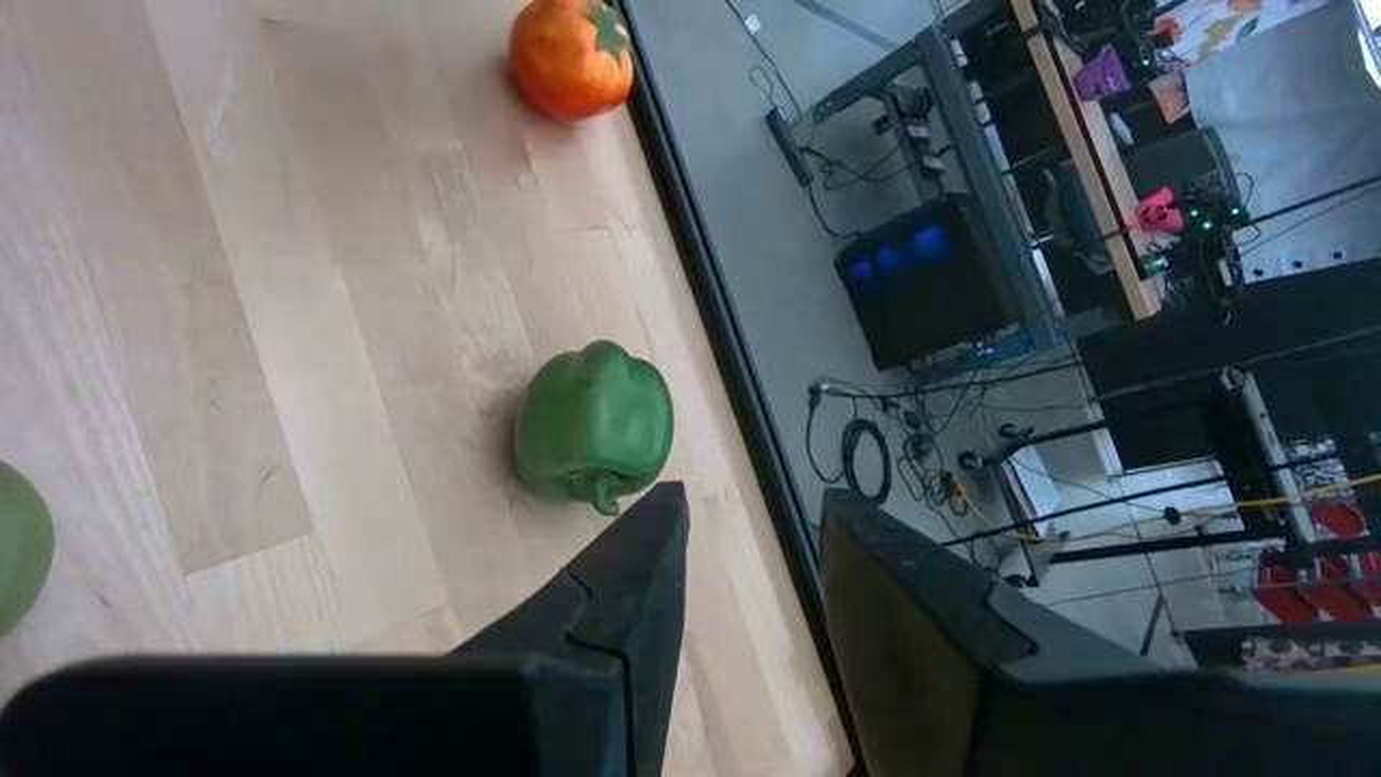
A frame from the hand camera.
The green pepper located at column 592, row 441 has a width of 7.9 cm.
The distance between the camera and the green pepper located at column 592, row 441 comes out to 33.6 cm.
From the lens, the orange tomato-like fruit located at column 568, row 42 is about 42.7 cm away.
